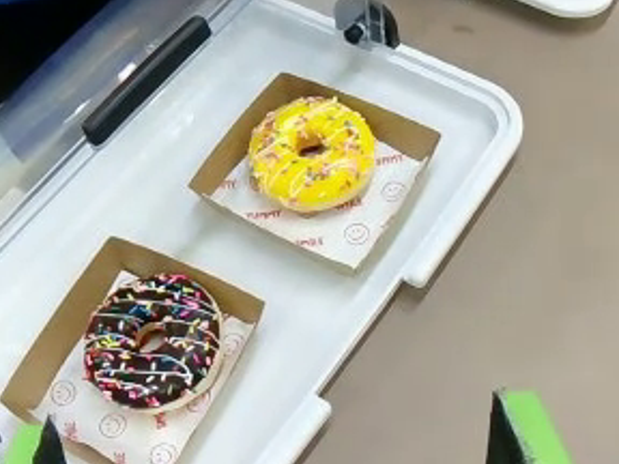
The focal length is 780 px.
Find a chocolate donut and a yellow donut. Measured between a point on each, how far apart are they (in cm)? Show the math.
Chocolate donut: at (151, 346), depth ≈ 49.2 cm
Yellow donut: at (314, 145), depth ≈ 57.4 cm
Gap in the image plane ≈ 17.5 cm
Depth gap = 57.4 − 49.2 = 8.2 cm
Straight-line distance = √(gap in the image plane² + depth gap²) = √(17.5² + 8.2²) = 19.3 cm
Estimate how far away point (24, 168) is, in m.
0.39
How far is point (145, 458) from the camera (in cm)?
46.8
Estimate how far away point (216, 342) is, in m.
0.49
